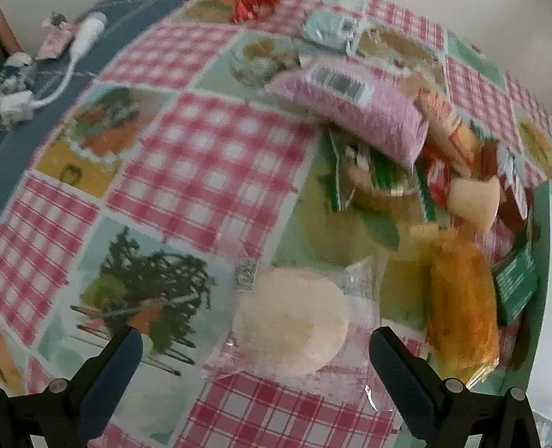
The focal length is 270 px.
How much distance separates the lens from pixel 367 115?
0.471 ft

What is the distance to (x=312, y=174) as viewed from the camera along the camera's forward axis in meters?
0.18

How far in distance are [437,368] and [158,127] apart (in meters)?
0.27

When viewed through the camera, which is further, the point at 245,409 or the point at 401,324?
the point at 401,324

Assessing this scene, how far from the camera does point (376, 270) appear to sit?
159mm

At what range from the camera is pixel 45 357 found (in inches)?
4.53

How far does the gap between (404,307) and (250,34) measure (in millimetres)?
300

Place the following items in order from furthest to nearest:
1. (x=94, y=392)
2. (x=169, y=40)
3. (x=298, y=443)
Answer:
(x=169, y=40), (x=298, y=443), (x=94, y=392)

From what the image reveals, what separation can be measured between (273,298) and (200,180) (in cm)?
10.0

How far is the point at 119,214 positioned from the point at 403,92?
23.3 cm

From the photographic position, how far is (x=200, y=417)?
0.12 m

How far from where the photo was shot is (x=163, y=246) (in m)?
0.16

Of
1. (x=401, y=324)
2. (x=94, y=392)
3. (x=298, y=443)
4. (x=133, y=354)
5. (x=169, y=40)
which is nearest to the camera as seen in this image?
(x=94, y=392)

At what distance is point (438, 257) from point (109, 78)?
0.34 meters

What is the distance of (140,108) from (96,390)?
8.68 inches

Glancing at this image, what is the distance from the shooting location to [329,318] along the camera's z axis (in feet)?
0.39

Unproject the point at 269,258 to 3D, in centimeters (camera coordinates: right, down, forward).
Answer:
(-0.4, 2.0, 15.8)

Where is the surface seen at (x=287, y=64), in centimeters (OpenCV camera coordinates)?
(1.3, -15.2, 22.4)

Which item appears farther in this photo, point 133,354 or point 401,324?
point 401,324

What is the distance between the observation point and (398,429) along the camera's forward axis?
119 millimetres

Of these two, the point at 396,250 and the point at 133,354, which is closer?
the point at 133,354

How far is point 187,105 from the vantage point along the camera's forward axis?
0.656 ft

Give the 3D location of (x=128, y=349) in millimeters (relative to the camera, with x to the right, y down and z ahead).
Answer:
(-53, 45, 79)
